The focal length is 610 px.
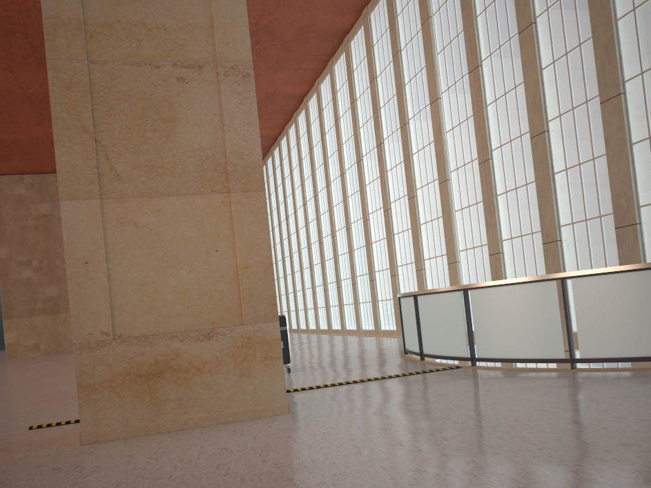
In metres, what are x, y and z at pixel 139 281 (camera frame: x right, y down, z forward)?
(-2.77, 0.57, 9.07)

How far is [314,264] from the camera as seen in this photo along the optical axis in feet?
157

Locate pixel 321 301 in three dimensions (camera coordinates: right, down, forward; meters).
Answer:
(-0.32, 4.40, 46.60)

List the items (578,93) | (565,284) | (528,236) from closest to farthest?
(565,284) < (578,93) < (528,236)

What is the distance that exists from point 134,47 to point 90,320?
4.16 metres

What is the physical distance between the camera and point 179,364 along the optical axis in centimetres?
904

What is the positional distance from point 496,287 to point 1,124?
43.7 meters

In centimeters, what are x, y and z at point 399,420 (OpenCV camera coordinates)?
(97, 233, 790)

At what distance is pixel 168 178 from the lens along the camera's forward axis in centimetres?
940

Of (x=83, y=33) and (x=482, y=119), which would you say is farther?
(x=482, y=119)

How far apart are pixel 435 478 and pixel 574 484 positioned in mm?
1131

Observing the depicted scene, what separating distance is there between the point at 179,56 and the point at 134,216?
260cm

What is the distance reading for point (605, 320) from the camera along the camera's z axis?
1049 centimetres

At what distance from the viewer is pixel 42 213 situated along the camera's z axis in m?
59.1

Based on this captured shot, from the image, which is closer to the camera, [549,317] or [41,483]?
[41,483]

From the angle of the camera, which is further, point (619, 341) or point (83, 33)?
point (619, 341)

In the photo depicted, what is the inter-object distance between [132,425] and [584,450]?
617 cm

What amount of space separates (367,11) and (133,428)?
29.3 metres

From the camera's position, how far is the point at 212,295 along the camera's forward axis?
30.6 ft

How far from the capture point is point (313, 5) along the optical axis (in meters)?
32.8

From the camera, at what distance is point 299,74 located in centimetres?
4178

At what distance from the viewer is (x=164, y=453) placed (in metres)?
7.40

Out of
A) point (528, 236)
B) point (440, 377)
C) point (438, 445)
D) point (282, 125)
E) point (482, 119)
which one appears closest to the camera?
point (438, 445)
